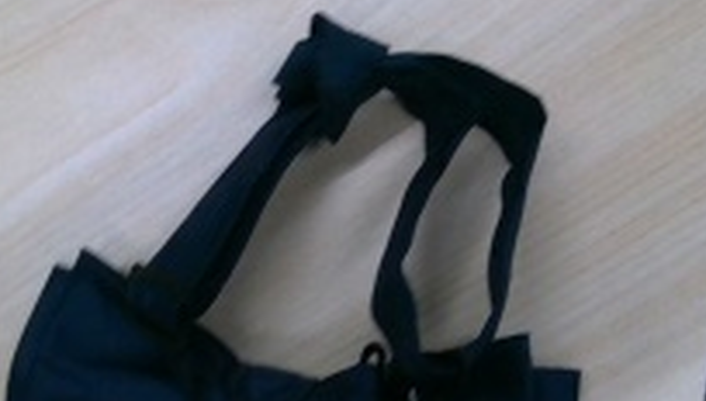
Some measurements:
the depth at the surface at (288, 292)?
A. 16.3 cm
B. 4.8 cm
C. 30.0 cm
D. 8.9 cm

A. 16.3 cm

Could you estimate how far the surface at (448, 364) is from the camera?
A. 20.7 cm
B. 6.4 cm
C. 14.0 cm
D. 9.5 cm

C. 14.0 cm

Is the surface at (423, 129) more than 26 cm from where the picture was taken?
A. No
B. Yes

A. No

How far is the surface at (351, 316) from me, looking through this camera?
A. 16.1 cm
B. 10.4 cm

A. 16.1 cm

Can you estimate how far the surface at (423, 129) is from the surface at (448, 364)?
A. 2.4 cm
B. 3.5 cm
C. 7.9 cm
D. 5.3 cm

D. 5.3 cm

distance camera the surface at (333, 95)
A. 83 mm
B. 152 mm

B. 152 mm

